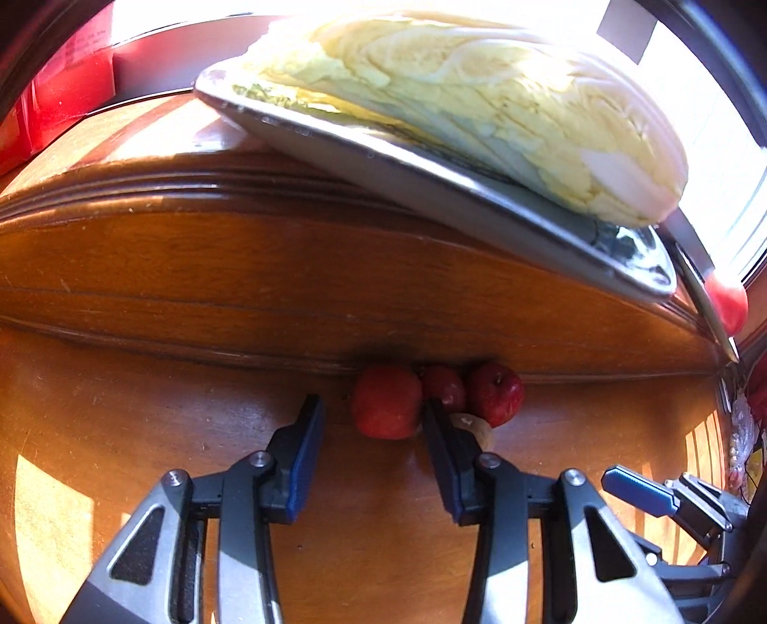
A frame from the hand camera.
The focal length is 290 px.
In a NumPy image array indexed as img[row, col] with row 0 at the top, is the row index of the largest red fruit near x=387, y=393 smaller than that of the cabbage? No.
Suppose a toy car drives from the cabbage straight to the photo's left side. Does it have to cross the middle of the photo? Yes.
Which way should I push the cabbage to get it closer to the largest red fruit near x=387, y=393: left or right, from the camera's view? Left.
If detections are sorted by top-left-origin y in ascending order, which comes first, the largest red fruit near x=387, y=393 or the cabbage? The cabbage.
